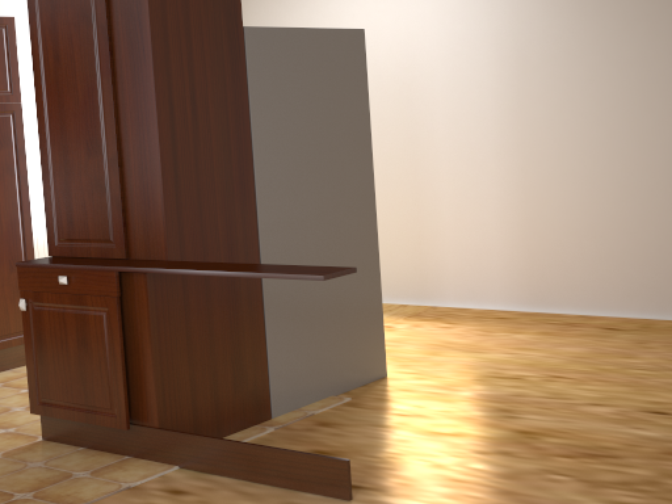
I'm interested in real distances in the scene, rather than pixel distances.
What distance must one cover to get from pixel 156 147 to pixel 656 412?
7.78ft

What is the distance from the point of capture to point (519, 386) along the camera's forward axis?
5586 millimetres

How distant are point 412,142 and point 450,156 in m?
0.31

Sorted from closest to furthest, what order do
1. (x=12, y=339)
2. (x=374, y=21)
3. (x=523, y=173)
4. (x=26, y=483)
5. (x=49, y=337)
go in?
(x=26, y=483), (x=49, y=337), (x=12, y=339), (x=523, y=173), (x=374, y=21)

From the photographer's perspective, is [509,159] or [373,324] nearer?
[373,324]

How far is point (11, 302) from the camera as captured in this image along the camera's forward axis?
662cm

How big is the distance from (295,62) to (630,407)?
6.99 ft

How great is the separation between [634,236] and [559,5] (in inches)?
58.2

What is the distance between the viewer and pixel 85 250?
4947 millimetres

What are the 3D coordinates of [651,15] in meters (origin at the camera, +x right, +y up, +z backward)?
(1.84, 1.38, -6.78)

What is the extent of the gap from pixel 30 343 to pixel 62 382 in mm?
246

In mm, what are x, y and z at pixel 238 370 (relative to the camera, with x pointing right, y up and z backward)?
(-425, -512, -5042)

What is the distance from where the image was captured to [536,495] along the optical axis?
4067mm

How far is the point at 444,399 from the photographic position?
5427mm

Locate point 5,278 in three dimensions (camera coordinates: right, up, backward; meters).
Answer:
(-1.89, -0.15, -6.59)

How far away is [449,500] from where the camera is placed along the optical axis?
160 inches

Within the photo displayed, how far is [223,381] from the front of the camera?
4.97 m

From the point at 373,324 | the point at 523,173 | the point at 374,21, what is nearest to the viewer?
the point at 373,324

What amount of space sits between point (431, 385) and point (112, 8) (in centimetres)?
238

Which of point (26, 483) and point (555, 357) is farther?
point (555, 357)

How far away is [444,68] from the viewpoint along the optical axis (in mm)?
7657

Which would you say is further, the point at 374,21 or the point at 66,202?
the point at 374,21

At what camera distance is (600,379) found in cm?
562
